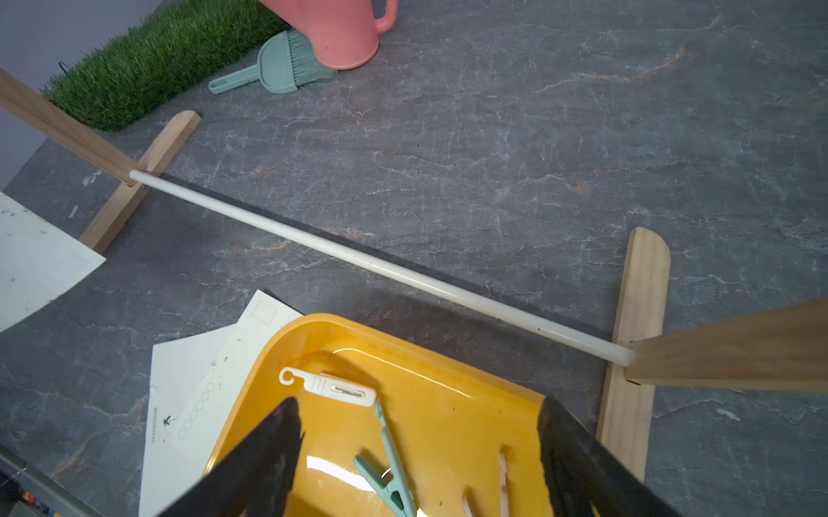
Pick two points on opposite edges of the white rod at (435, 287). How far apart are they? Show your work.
True size ≈ 57.0 cm
Edges: (131, 177), (633, 359)
Size in the image = √((633 − 131)² + (359 − 177)²) = 534 px
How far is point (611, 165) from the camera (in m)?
0.301
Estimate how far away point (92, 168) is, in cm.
42.3
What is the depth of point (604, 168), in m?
0.301
